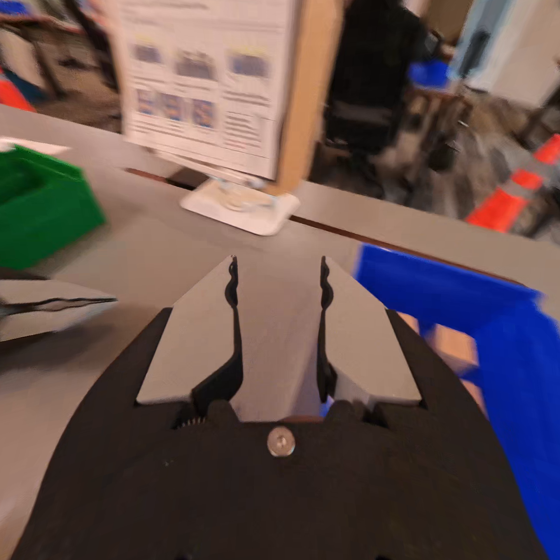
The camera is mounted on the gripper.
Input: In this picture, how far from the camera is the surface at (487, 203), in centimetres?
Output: 146.4 cm
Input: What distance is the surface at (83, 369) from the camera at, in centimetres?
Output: 29.2 cm
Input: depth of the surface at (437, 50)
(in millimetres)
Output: 1396 mm
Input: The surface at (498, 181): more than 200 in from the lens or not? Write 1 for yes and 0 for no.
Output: 0
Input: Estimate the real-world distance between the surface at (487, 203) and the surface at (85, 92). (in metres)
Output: 5.175 m
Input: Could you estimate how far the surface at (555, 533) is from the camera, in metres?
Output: 0.187 m
